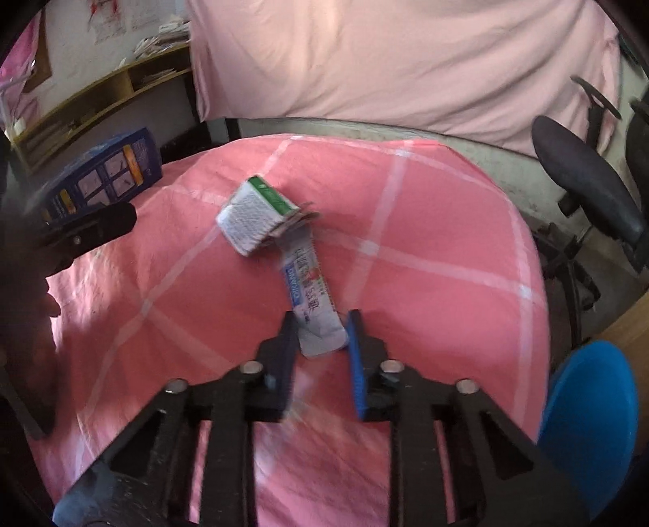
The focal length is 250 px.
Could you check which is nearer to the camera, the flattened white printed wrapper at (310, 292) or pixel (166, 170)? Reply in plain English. Of the flattened white printed wrapper at (310, 292) and pixel (166, 170), the lower depth value goes to the flattened white printed wrapper at (310, 292).
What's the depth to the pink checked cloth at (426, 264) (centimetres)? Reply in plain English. From the lens, the pink checked cloth at (426, 264) is about 12.7cm away.
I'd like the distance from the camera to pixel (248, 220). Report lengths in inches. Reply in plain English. The distance from the camera to pixel (248, 220) is 5.8in.
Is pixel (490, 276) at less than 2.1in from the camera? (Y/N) N.
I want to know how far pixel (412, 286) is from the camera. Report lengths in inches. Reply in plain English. The distance from the camera to pixel (412, 286) is 4.7in.
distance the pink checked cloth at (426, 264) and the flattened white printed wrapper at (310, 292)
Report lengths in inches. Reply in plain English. The pink checked cloth at (426, 264) and the flattened white printed wrapper at (310, 292) are 2.5in apart.
